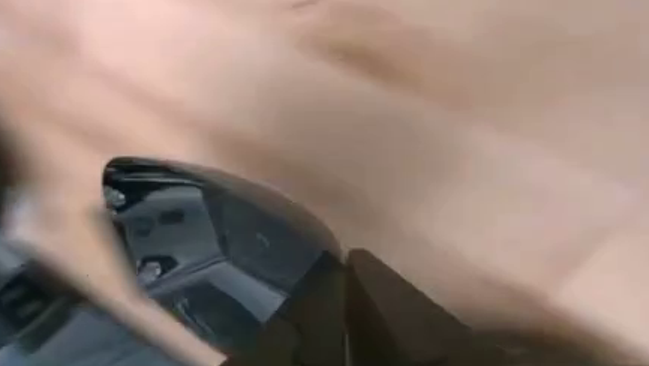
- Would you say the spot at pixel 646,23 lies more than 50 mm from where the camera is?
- Yes
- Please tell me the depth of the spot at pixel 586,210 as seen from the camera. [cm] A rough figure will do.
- 13 cm from the camera.
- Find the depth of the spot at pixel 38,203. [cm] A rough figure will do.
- That's 29 cm.
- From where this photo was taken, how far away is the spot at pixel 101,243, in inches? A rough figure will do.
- It's 11 in away.
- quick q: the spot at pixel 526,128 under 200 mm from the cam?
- Yes
